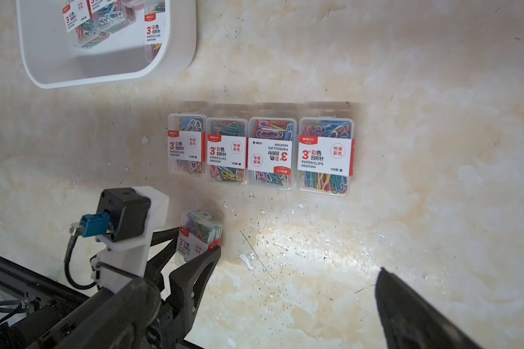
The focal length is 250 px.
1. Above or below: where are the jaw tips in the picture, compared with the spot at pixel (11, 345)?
above
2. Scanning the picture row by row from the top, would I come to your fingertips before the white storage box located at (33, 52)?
no
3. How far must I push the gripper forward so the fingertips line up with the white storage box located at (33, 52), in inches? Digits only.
11.2
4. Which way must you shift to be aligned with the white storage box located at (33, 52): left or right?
left
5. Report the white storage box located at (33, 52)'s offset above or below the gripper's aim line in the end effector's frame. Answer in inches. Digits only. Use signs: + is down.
-2.0
